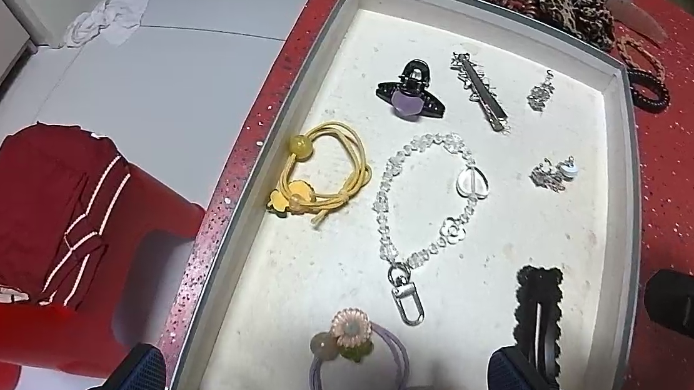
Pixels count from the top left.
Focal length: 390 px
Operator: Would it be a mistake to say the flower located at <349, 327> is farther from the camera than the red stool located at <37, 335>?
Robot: yes
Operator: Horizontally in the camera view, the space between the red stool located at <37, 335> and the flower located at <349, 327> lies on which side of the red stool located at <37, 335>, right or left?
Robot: right
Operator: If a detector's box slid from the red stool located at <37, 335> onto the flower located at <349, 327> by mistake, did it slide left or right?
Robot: right
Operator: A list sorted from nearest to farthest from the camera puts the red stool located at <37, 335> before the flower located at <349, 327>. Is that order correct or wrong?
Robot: wrong
